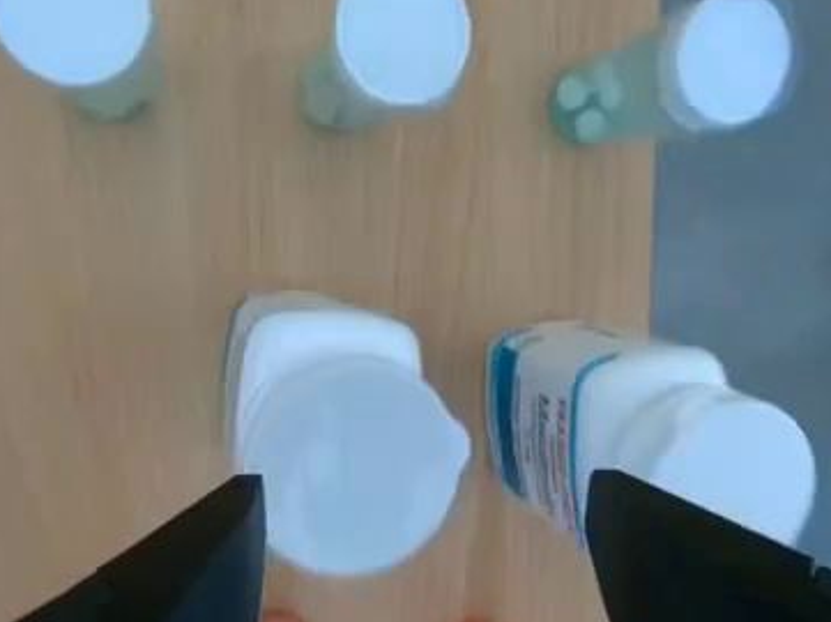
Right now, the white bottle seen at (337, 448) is 2.0 centimetres from the gripper tips.
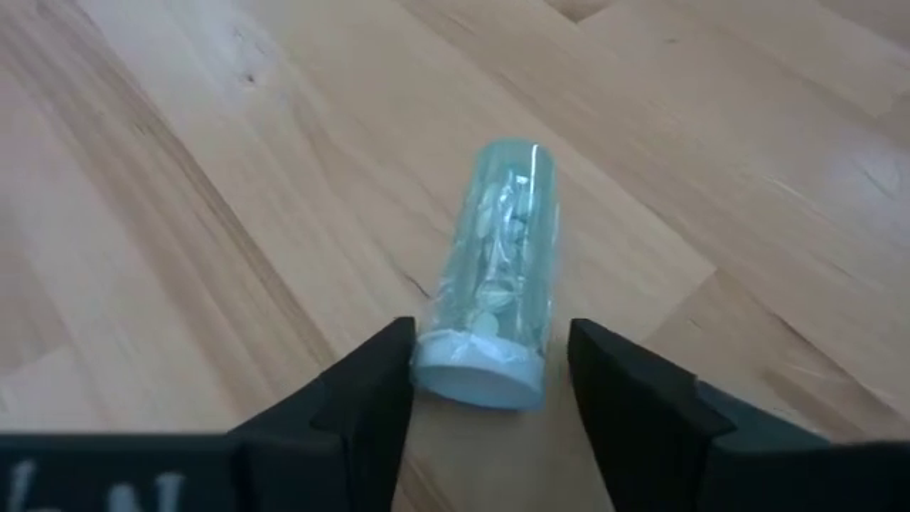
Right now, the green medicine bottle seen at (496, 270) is 1.8 centimetres from the gripper tips.
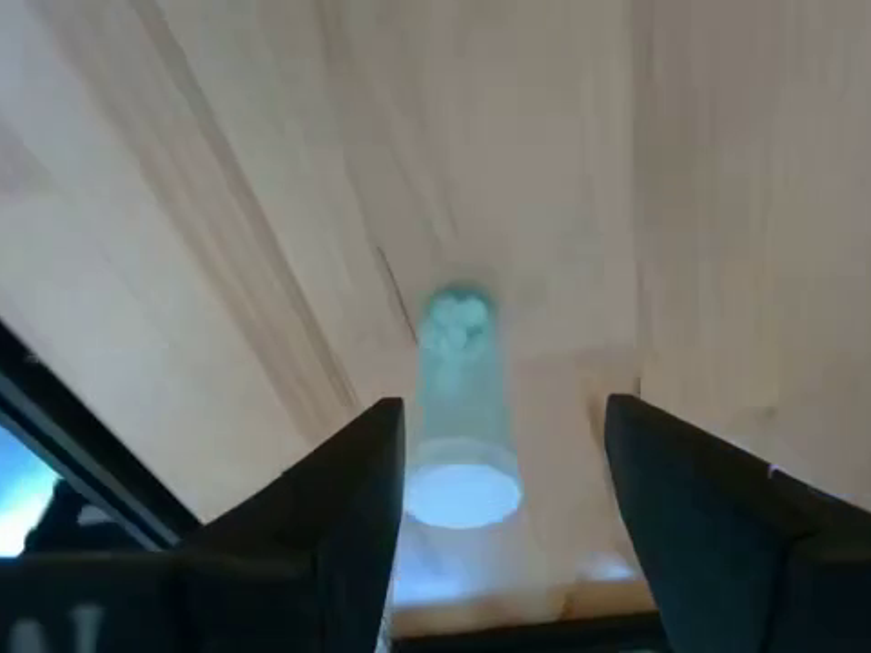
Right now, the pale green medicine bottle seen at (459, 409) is 2.9 centimetres from the gripper tips.
